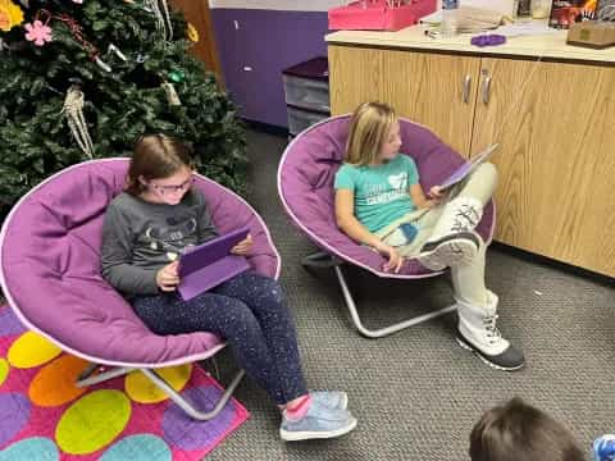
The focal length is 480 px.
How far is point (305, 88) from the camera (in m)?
2.869
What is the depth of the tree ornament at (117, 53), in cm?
197.1
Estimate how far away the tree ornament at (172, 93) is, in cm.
211.5
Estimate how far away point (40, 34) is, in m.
1.725
